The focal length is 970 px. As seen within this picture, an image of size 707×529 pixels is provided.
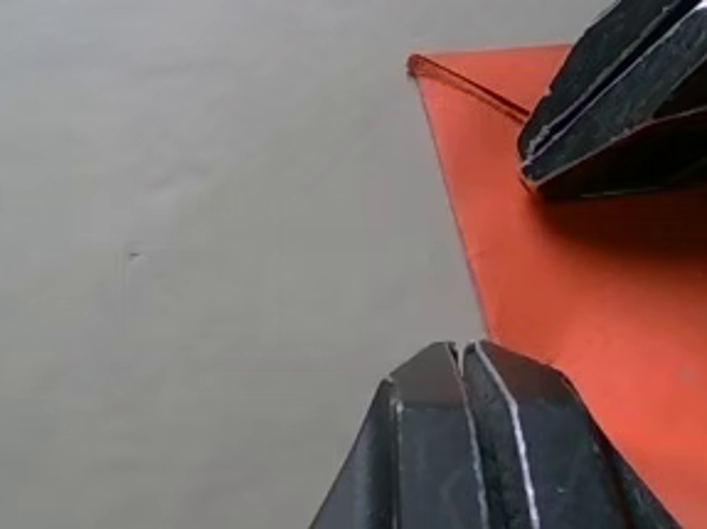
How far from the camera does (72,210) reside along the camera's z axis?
0.122m

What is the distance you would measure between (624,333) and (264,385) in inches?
1.63

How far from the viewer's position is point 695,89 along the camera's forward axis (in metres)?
0.106

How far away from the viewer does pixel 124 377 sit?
10.7 centimetres

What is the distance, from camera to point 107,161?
0.127 metres

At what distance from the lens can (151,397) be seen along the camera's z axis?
10.5cm

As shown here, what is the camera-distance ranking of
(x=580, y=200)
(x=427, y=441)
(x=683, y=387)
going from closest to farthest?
(x=427, y=441), (x=683, y=387), (x=580, y=200)

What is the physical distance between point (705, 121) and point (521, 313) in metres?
0.030

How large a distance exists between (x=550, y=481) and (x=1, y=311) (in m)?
0.071

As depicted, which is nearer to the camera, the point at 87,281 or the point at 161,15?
the point at 87,281

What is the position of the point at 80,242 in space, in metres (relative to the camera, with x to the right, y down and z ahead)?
(-0.033, -0.003, 0.119)

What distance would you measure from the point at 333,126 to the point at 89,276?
0.125ft

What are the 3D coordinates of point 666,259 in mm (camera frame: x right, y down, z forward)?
(39, -1, 119)

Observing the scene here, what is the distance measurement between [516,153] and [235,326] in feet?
0.144

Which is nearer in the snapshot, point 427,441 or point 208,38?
point 427,441

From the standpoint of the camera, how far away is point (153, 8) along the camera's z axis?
5.78 inches

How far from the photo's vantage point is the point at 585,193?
123 millimetres

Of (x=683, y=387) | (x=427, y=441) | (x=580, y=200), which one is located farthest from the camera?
(x=580, y=200)

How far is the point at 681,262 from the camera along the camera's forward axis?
0.389ft

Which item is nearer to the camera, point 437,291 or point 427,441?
point 427,441

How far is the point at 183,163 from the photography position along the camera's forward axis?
0.127 metres

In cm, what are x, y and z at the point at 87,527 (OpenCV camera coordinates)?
(-2.6, 2.6, 9.6)
